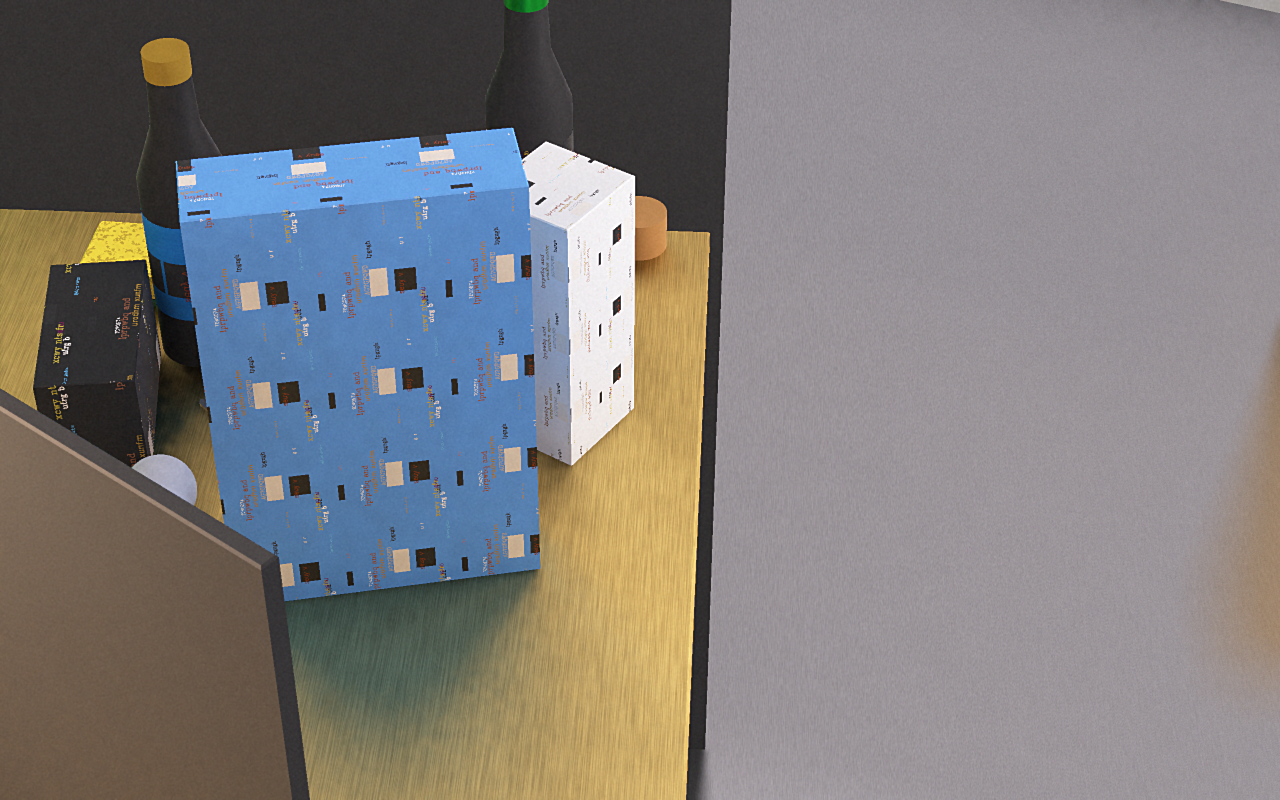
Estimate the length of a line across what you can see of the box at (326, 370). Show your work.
Actual size ≈ 18.5 cm
Edge pixels: (203, 383), (533, 350)
Size in pixels = √((533 − 203)² + (383 − 350)²) = 332 px
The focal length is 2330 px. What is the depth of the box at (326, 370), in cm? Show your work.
Depth = focal length × actual size / size in pixels = 2330 × 18.5 / 332 = 129.8 cm
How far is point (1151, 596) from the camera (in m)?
2.75
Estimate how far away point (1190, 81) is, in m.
3.64
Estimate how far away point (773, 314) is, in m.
3.17
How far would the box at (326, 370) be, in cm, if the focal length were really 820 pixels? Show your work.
Depth = focal length × actual size / size in pixels = 820 × 18.5 / 332 = 45.7 cm
